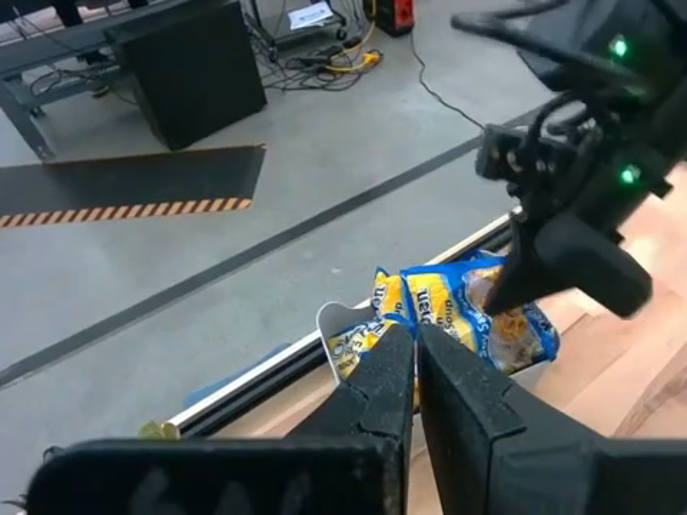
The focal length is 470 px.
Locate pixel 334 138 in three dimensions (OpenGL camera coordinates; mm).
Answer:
(-44, 625, -2446)

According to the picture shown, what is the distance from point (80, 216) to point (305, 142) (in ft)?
3.751

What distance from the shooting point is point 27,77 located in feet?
9.626

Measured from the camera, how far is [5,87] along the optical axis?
2.532 metres

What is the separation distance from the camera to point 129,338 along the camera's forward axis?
1.700 metres

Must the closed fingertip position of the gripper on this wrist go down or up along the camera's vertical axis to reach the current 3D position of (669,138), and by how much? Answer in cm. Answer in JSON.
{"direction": "up", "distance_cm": 9.0}

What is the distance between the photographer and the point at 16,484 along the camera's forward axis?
1.379 metres

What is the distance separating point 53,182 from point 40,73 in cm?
90.4

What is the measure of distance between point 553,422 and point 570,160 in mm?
268

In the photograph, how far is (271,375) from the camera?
1.593 feet

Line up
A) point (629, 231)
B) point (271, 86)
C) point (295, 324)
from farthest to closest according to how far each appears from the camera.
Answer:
point (271, 86), point (295, 324), point (629, 231)

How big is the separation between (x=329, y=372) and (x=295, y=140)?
2127 mm

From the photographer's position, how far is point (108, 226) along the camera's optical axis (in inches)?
86.20

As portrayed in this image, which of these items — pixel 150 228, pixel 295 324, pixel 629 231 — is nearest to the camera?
pixel 629 231

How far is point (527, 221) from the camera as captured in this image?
310mm

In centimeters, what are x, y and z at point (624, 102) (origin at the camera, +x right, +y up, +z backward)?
(16.1, 8.9, -25.5)

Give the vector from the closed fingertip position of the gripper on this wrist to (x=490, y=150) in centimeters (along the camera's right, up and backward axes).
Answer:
(7.7, 8.8, -18.3)

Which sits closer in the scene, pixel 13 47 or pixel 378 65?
pixel 13 47

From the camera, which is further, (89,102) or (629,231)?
(89,102)

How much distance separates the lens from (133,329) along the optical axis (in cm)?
172.9

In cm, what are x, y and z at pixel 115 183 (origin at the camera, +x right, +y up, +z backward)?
(-116.0, 37.5, -243.3)

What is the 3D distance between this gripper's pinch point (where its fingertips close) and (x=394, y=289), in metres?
0.343

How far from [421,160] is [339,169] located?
0.392 meters

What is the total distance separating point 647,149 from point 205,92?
8.317 ft

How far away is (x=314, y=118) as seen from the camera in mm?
2616

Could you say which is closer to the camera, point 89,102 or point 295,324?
point 295,324

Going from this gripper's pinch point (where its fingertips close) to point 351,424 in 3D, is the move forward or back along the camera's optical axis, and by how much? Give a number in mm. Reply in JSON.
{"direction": "back", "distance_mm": 47}
